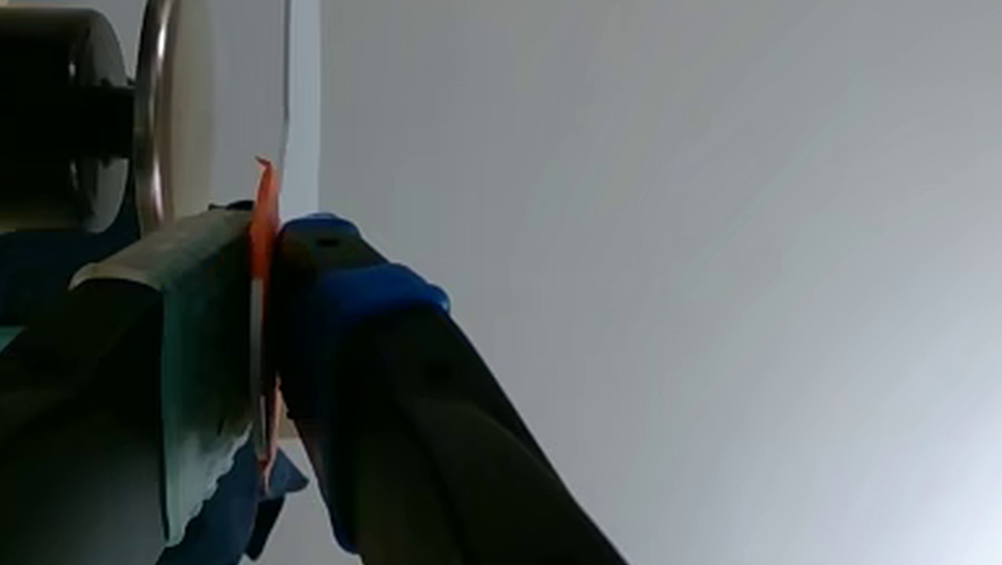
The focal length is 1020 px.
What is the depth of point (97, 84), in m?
0.156
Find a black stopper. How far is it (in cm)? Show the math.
Pixel: (16, 89)
Edge pixels: (19, 9), (19, 230)
Size in pixels = 230 - 9 = 221 px
Real size ≈ 3.4 cm
Depth = focal length · real size / size in pixels = 1020 · 3.4 / 221 = 15.7 cm
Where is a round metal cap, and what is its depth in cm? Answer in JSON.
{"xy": [178, 48], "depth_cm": 15.4}
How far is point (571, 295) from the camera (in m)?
1.116
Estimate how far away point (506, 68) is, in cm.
96.3
